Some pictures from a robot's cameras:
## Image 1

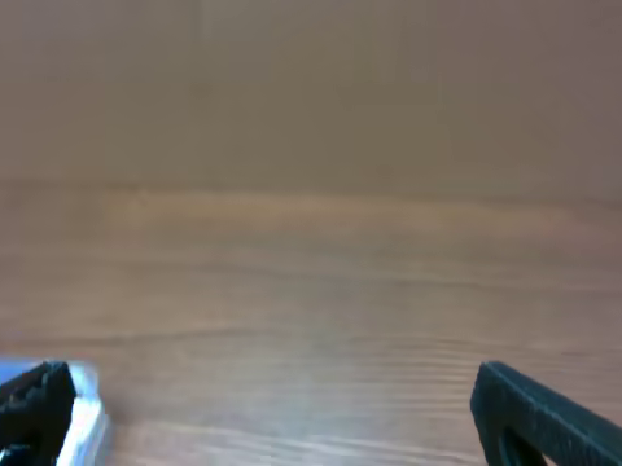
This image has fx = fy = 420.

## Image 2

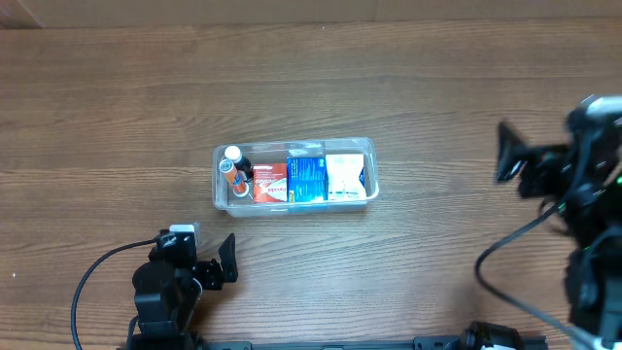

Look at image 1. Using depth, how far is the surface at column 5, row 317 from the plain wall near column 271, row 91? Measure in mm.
449
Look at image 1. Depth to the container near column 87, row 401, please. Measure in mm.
389
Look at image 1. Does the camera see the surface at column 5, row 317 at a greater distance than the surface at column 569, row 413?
yes
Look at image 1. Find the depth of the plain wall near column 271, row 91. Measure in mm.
553
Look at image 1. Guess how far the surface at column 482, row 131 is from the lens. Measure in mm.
596
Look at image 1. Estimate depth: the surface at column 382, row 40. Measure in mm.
508
